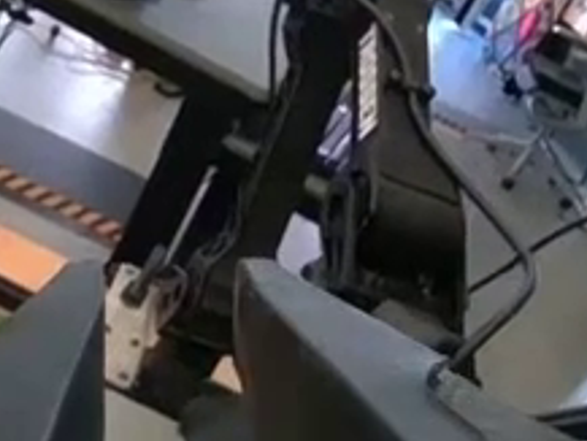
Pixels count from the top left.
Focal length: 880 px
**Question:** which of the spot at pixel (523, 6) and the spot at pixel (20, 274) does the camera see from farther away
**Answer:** spot at pixel (523, 6)

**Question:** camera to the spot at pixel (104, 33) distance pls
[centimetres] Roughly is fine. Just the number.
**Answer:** 123

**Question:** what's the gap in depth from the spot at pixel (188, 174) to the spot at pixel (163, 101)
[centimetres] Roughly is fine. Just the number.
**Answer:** 238

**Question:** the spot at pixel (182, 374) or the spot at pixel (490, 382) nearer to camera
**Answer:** spot at pixel (182, 374)

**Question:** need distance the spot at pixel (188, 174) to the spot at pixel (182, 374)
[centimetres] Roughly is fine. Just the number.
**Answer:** 57

